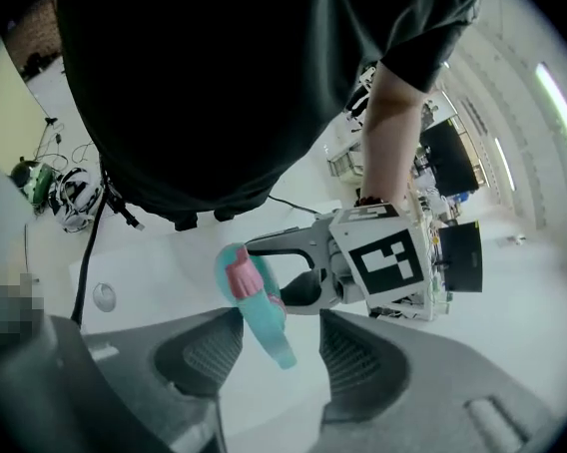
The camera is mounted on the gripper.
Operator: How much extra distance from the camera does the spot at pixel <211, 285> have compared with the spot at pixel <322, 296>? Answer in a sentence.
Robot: Seen from the camera, the spot at pixel <211, 285> lies further off than the spot at pixel <322, 296> by about 4.8 inches.
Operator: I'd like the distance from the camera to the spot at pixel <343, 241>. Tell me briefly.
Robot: The depth of the spot at pixel <343, 241> is 4.9 inches.
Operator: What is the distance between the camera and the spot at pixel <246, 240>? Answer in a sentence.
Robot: In this image, the depth of the spot at pixel <246, 240> is roughly 13.9 inches.
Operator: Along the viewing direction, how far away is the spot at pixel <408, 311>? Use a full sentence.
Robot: The camera's distance to the spot at pixel <408, 311> comes out to 41.7 inches.
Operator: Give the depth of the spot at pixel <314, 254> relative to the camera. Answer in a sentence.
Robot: Measured from the camera, the spot at pixel <314, 254> is 6.5 inches away.
